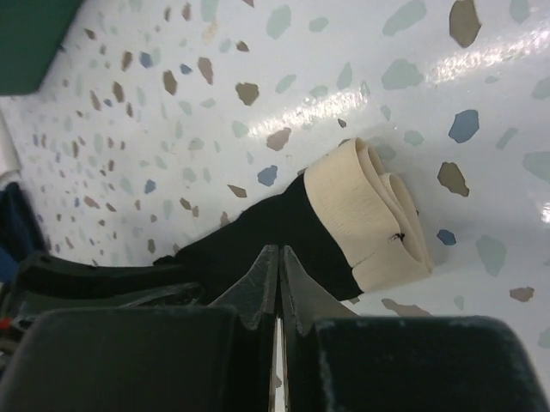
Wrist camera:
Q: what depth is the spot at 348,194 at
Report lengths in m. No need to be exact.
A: 0.17
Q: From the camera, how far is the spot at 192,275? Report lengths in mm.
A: 279
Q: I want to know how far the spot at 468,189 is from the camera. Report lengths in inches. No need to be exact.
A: 7
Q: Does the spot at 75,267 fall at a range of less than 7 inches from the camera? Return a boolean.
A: False
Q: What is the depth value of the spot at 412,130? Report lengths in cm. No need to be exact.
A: 17
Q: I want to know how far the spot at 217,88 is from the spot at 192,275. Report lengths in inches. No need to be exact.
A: 6
